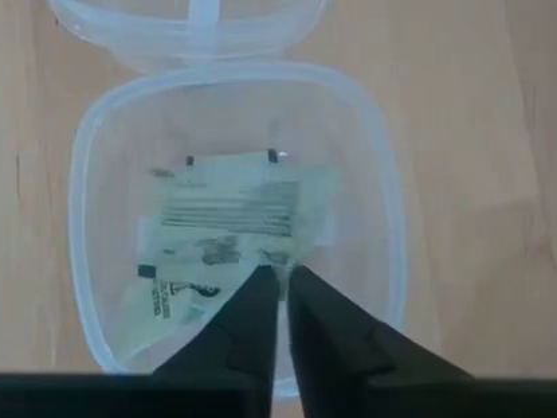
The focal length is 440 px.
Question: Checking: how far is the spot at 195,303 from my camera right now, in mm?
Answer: That's 148 mm.

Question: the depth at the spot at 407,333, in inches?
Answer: Looks like 6.6 in.

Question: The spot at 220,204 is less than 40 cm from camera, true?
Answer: yes

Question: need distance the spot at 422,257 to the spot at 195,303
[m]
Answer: 0.089 m or so.

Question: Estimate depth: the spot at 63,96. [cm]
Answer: It's roughly 16.3 cm from the lens.

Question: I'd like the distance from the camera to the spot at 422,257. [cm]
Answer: Maybe 17.2 cm.

